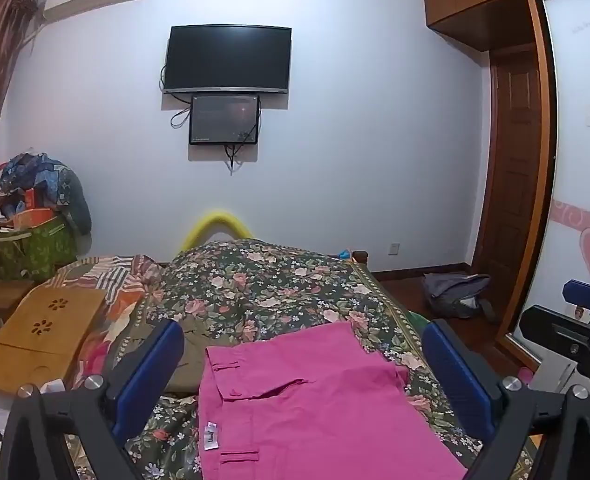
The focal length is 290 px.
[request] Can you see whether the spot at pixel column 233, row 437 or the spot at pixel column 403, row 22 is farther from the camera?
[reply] The spot at pixel column 403, row 22.
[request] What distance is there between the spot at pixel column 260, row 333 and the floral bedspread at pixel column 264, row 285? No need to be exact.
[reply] Approximately 24 centimeters.
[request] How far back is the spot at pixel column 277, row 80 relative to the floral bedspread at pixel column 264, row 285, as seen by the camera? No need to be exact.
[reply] Approximately 65 centimeters.
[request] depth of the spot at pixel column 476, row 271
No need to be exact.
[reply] Approximately 217 centimeters.
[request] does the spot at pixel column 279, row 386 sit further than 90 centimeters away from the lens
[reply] No.
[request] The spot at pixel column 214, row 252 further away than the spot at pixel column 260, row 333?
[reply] Yes.
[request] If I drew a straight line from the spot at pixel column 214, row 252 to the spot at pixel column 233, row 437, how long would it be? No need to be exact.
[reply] Approximately 72 centimeters.
